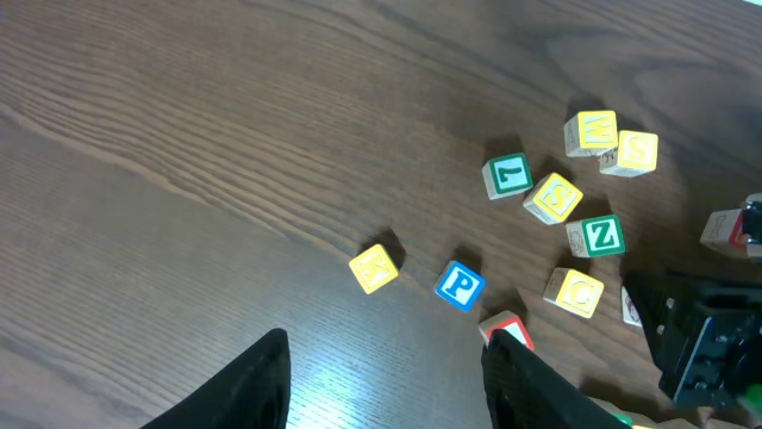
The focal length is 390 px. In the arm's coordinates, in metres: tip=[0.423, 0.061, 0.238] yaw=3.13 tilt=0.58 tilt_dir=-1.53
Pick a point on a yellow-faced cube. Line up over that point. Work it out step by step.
Yellow-faced cube: pixel (374, 268)
Going straight down, the gripper lands at: (392, 289)
Error right in the image: about -0.014 m
Error up in the image: about 0.018 m
Image right, in the arm's axes = (cos(yaw), sin(yaw)) = (cos(3.13), sin(3.13)) = (-1.000, 0.012)
Image up, in the arm's axes = (-sin(yaw), cos(yaw)) = (-0.012, -1.000)
Move = error right * image right + error up * image up = -0.014 * (-1.000, 0.012) + 0.018 * (-0.012, -1.000) = (0.014, -0.018) m
New position = tip + move = (0.423, 0.061) + (0.014, -0.018) = (0.437, 0.043) m
Length of the move = sqrt(0.014^2 + (-0.018)^2) = 0.023 m
Lined up before the move (within 0.02 m)? 0.023 >= 0.02, so no
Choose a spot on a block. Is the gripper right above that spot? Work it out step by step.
Block: pixel (551, 201)
Going straight down, the gripper lands at: (392, 289)
Error right in the image: about 0.127 m
Error up in the image: about 0.071 m
Image right, in the arm's axes = (cos(yaw), sin(yaw)) = (cos(3.13), sin(3.13)) = (-1.000, 0.012)
Image up, in the arm's axes = (-sin(yaw), cos(yaw)) = (-0.012, -1.000)
Move = error right * image right + error up * image up = 0.127 * (-1.000, 0.012) + 0.071 * (-0.012, -1.000) = (-0.128, -0.069) m
New position = tip + move = (0.423, 0.061) + (-0.128, -0.069) = (0.295, -0.008) m
Length of the move = sqrt((-0.128)^2 + (-0.069)^2) = 0.145 m
Lined up (within 0.02 m)? 0.145 >= 0.02, so no
